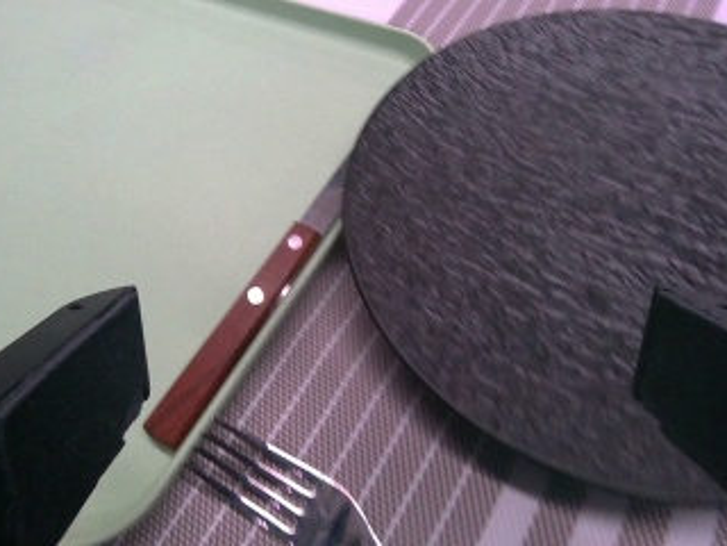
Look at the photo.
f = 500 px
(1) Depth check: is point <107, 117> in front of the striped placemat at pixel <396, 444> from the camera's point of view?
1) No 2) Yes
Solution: 1) No
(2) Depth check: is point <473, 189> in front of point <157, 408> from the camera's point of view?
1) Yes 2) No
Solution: 2) No
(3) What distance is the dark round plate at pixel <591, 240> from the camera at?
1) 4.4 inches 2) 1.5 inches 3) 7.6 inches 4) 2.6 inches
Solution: 3) 7.6 inches
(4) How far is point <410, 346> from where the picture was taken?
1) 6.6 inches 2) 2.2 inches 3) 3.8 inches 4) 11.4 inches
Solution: 1) 6.6 inches
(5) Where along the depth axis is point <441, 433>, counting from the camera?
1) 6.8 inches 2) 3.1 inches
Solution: 1) 6.8 inches
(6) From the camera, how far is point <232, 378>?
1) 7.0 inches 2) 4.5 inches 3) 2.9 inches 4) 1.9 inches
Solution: 1) 7.0 inches
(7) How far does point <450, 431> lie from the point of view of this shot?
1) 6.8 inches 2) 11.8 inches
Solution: 1) 6.8 inches
